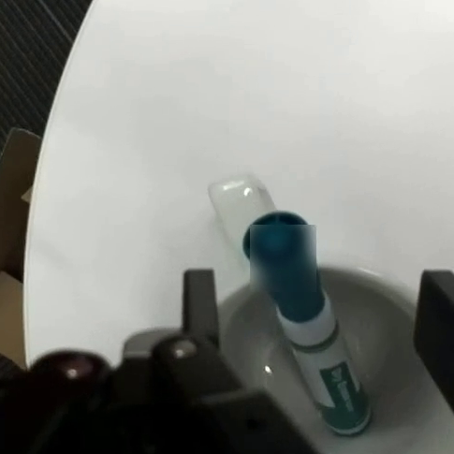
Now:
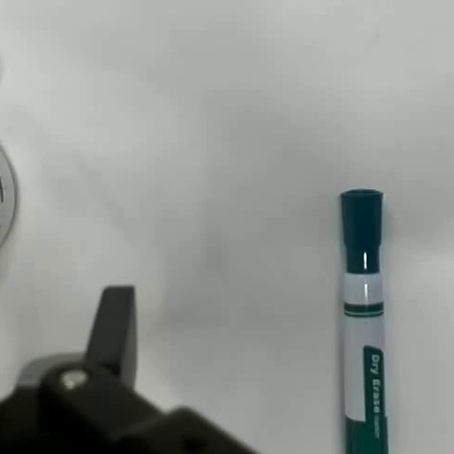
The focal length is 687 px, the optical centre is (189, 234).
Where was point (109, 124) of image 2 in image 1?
out of view
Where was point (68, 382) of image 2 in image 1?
on the gripper
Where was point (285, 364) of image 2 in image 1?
out of view
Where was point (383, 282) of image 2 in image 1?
out of view
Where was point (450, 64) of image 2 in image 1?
out of view
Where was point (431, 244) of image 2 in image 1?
out of view
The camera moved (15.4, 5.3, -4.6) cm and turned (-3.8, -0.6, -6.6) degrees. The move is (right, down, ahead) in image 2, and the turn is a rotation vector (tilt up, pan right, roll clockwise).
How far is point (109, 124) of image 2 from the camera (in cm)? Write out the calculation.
Same point in image 1: out of view, so can't triangulate
Depth by eye: about 32.6 cm
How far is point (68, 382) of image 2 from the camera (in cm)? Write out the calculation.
Same point in image 1: it moves with the camera, so can't triangulate
Depth by eye: about 11.4 cm
